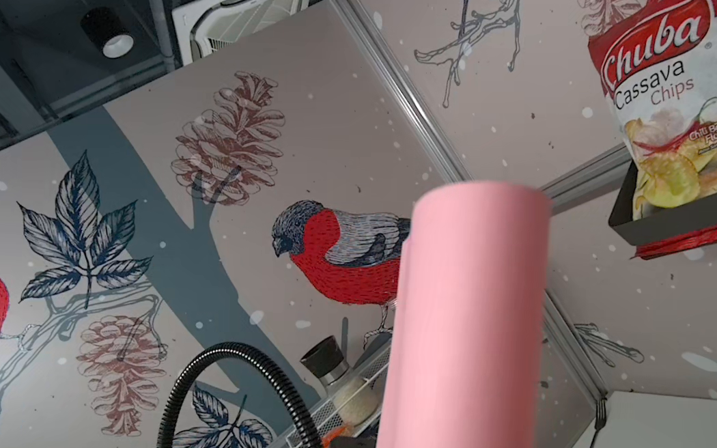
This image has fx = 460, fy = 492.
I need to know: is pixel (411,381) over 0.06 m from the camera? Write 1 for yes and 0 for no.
1
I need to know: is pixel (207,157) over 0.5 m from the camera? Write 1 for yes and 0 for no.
1
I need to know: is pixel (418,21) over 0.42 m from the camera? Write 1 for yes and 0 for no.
1
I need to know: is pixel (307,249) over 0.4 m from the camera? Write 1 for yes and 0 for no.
1
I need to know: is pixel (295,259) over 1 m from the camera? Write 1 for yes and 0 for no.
0
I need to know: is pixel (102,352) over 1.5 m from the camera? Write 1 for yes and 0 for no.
0
